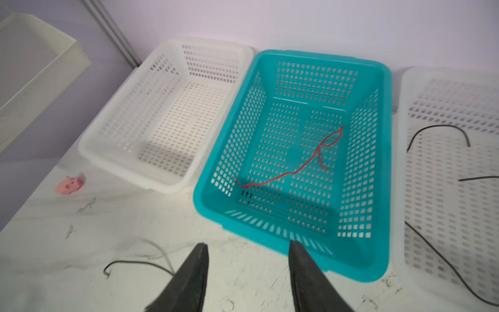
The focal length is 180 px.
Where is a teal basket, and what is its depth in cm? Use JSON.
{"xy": [304, 94], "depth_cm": 42.1}
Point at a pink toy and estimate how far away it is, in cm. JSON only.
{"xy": [70, 185], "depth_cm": 40.8}
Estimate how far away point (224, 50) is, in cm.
42.9
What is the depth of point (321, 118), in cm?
41.2
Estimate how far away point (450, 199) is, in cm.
30.3
